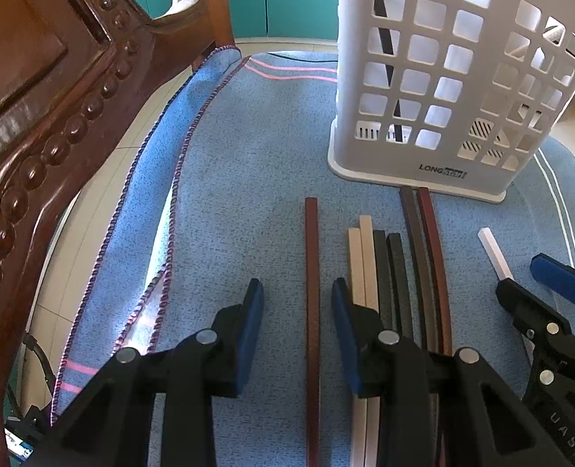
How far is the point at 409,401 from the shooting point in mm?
53

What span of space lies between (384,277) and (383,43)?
0.108 meters

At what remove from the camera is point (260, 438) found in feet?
0.295

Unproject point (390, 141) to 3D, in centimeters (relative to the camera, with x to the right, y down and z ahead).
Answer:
(5.6, -5.0, 13.4)

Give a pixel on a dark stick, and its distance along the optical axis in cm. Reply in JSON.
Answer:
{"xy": [385, 32], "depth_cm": 8.3}

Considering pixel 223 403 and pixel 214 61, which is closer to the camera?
pixel 223 403

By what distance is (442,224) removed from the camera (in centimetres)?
14.2

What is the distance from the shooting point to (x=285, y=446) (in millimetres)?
88

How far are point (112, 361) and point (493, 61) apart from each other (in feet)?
0.618

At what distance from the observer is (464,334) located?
0.109m

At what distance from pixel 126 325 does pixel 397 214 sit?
15.6cm

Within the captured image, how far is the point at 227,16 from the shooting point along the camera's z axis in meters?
0.158

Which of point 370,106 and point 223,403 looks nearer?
point 223,403

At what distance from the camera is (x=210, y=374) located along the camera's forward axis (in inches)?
2.80

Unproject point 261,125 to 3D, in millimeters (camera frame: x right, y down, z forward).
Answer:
(-19, -75, 177)

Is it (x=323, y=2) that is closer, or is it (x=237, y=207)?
(x=237, y=207)

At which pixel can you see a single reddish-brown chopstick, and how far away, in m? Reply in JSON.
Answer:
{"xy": [312, 289], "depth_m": 0.123}

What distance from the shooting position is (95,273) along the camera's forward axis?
0.390 ft

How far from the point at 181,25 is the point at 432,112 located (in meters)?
0.153
